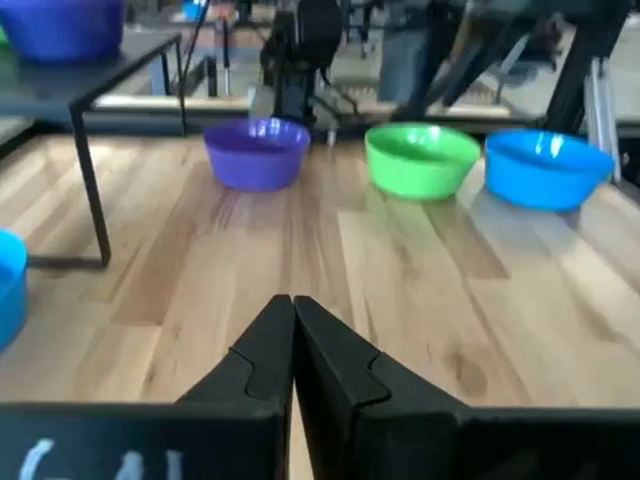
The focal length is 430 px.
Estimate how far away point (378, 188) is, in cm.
47.5
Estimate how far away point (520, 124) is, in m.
0.60
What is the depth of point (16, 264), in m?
0.30
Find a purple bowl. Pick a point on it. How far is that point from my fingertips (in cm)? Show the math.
Where the fingertips would meet: pixel (299, 319), depth ≈ 11.0 cm
Purple bowl: pixel (62, 31), depth ≈ 36.2 cm
Ahead = object depth - fingertip depth = 36.2 - 11.0 = 25.2 cm
Right of the fingertips ≈ -17.7 cm
Down from the fingertips ≈ -19.9 cm
Total distance = sqrt(ahead^2 + right^2 + down^2) = sqrt(25.2^2 + (-17.7)^2 + (-19.9)^2) = 36.7 cm
